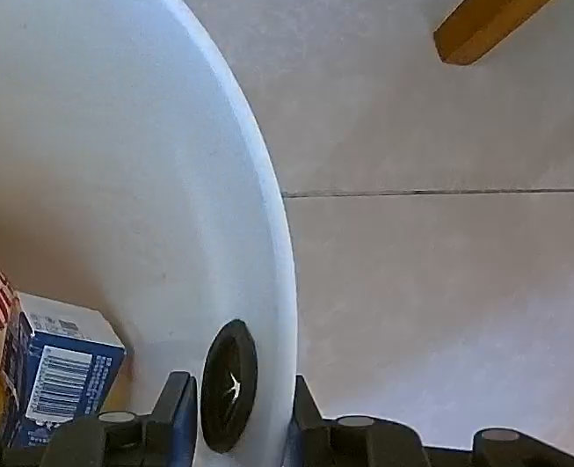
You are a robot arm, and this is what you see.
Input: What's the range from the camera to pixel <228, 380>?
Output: 139 millimetres.
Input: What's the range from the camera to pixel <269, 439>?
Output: 123 millimetres.
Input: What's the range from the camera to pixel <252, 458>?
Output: 124 millimetres.
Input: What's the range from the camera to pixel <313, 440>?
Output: 108 millimetres.
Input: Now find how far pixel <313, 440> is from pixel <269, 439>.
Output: 17 millimetres.
